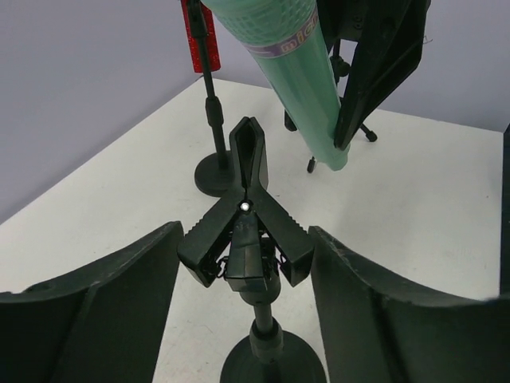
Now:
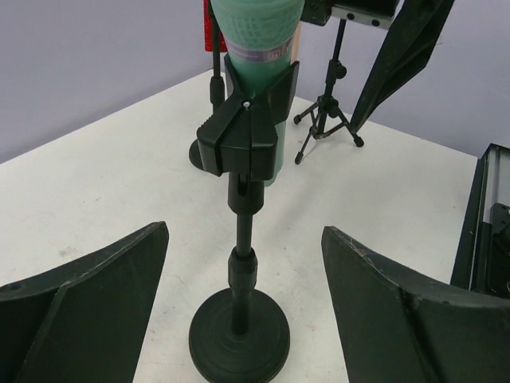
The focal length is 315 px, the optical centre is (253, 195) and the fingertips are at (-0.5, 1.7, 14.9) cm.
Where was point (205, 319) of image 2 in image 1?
[234, 376]
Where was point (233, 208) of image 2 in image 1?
[249, 302]
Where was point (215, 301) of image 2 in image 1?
[242, 353]
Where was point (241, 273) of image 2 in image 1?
[266, 349]
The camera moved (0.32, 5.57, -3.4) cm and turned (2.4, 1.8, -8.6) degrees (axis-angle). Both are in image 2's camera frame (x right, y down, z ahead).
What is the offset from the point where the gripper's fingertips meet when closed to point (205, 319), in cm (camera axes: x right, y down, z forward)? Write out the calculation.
Match in image 1: (234, 376)
Lens distortion: small
Without the rotation = (234, 376) rotated by (-2.4, -1.8, 8.6) degrees = (195, 389)
Shift in y = 389 − 319 = 70 px
Pixels from centre = 389 − 195 = 194 px
Depth = (focal length × move down − pixels from centre × move ahead) ÷ shift = (315 × 5.57 − 194 × (-3.4)) ÷ 70 = (1754.55 − (-659.6)) ÷ 70 = 2414.15 ÷ 70 = 34.5 cm
Right of the camera ≈ -5.3 cm
Down from the camera ≈ 13.7 cm
Offset = (right, down, depth) − fingertips = (-5.3, 13.7, 34.5) − (-0.5, 1.7, 14.9) = (-4.8, 12.0, 19.6) cm
Between the fingers? no
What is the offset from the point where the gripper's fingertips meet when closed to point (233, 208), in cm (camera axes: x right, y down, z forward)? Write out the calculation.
Match in image 1: (249, 302)
Lens distortion: small
Without the rotation = (249, 302) rotated by (-2.4, -1.8, 8.6) degrees = (222, 314)
Shift in y = 314 − 208 = 106 px
Pixels from centre = 314 − 195 = 119 px
Depth = (focal length × move down − pixels from centre × move ahead) ÷ shift = (315 × 5.57 − 119 × (-3.4)) ÷ 106 = (1754.55 − (-404.6)) ÷ 106 = 2159.15 ÷ 106 = 20.4 cm
Right of the camera = (x − centre x) × depth ÷ focal length = (233 − 253) × 20.4 ÷ 315 = -1.3 cm
Down from the camera = (y − centre y) × depth ÷ focal length = (208 − 195) × 20.4 ÷ 315 = 0.8 cm
Offset = (right, down, depth) − fingertips = (-1.3, 0.8, 20.4) − (-0.5, 1.7, 14.9) = (-0.8, -0.9, 5.5) cm
Between the fingers? no
